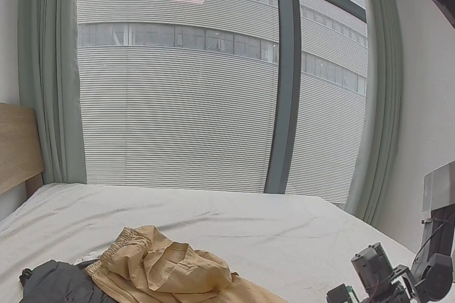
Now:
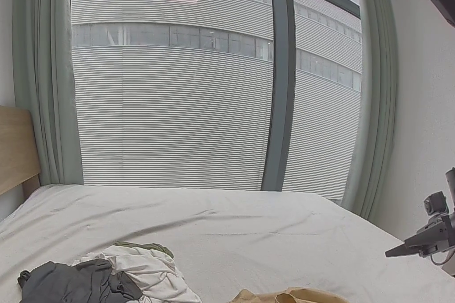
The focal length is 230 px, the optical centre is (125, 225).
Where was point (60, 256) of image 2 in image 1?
[62, 254]
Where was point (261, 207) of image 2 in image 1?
[264, 209]
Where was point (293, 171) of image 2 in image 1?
[296, 175]
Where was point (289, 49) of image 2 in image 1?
[294, 52]
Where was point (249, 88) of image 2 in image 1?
[254, 91]
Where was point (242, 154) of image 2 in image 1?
[245, 157]
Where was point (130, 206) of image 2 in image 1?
[133, 206]
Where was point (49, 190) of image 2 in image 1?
[52, 189]
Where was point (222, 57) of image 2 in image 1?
[227, 58]
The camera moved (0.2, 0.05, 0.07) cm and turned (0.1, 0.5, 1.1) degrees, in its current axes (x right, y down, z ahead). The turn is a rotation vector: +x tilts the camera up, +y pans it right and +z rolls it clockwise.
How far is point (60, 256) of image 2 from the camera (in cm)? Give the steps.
Match in image 1: (62, 254)
Lens distortion: small
Corrected for the turn = (62, 254) rotated by (-0.1, -0.5, -1.1) degrees = (60, 256)
Parallax in x = 60 - 60 = 0 px, too small to triangulate
Depth: about 64.9 cm
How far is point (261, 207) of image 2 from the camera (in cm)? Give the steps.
Match in image 1: (264, 209)
Lens distortion: too large to triangulate
Depth: about 108.3 cm
